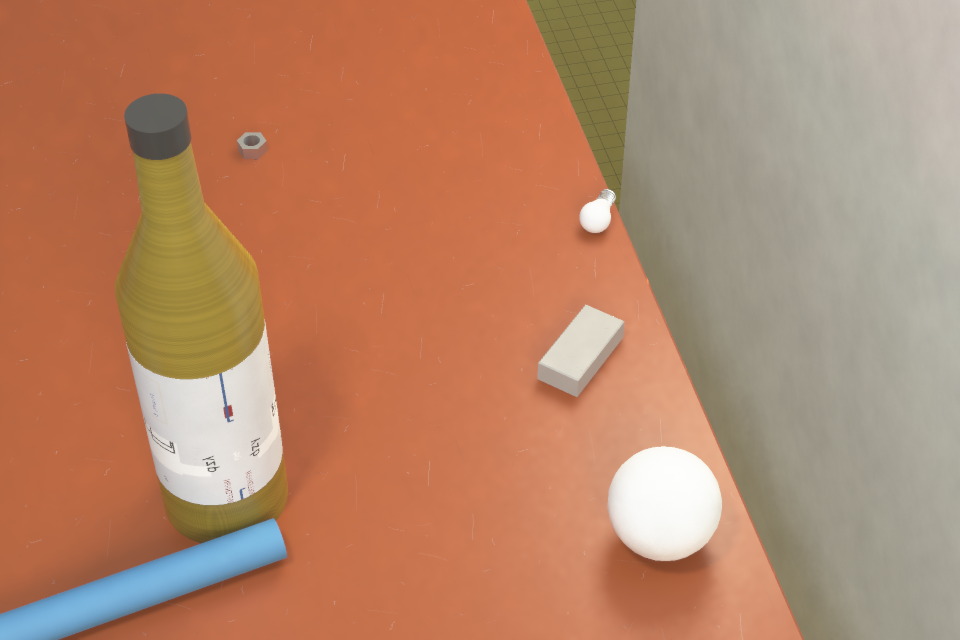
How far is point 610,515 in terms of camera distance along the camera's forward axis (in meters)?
0.956

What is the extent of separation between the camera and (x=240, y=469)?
93.7 cm

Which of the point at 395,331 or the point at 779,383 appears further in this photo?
the point at 779,383

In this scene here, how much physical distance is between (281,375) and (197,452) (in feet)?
0.541

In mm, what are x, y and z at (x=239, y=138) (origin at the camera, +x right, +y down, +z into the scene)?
(-180, -136, 1226)

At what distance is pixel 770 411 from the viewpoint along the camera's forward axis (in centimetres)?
155.5

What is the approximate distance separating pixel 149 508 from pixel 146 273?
21.6cm

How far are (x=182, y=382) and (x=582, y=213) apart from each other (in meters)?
0.382

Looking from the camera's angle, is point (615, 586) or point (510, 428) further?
point (510, 428)

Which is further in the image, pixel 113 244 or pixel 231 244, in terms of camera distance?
pixel 113 244

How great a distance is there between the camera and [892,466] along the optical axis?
1.287m

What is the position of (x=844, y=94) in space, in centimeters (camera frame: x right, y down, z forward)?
(27.9, -17.3, 125.6)

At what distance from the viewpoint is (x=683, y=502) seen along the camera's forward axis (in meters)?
0.930

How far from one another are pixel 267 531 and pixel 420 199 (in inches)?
12.88

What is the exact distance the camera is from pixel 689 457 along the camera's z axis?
0.949 metres

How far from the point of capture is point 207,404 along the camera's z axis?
0.890 m

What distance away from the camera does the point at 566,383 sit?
105.8cm
